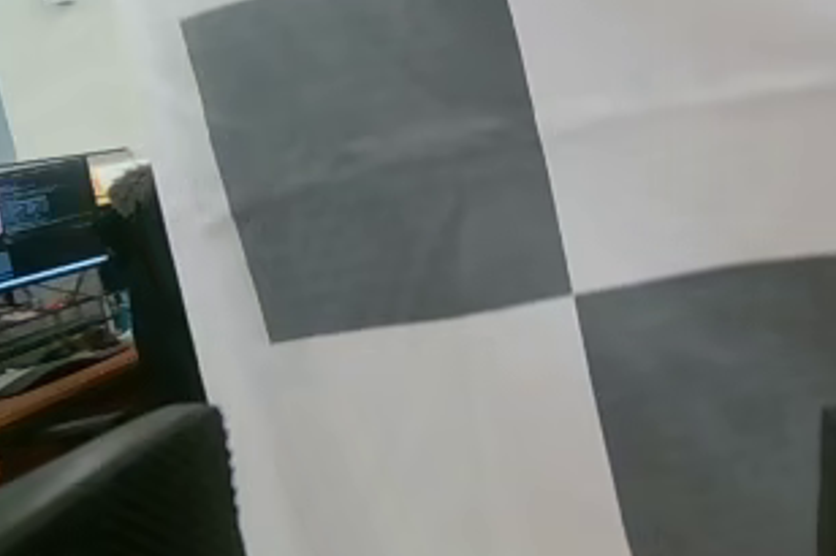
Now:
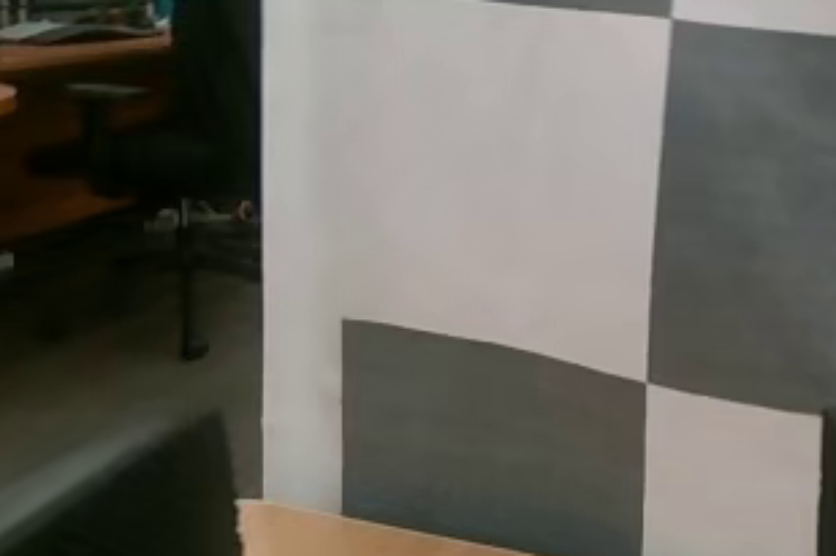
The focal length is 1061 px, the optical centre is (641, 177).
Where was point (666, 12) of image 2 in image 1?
[567, 289]
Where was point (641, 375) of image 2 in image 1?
out of view
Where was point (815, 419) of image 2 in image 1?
out of view
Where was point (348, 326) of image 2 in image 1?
out of view
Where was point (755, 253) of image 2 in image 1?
[715, 486]
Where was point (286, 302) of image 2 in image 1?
out of view
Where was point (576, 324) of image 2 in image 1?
out of view
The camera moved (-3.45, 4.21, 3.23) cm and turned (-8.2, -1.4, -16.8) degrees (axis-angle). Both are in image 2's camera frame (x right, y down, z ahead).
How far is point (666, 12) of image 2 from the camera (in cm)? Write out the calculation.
Same point in image 1: (567, 289)
Lens distortion: small
Corrected for the turn = (567, 289) rotated by (8.2, 1.4, 16.8) degrees = (586, 117)
Parallax in y = 117 - 12 = 105 px
Pixels from centre = 117 - 177 = -60 px
Depth = (focal length * move down - pixels from centre * move ahead) / parallax = (1061 * 4.21 - (-60) * 3.23) / 105 = (4466.81 - (-193.8)) / 105 = 4660.61 / 105 = 44.4 cm
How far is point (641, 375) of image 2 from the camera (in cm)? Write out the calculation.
Same point in image 1: out of view, so can't triangulate
Estimated depth ~ 46.2 cm
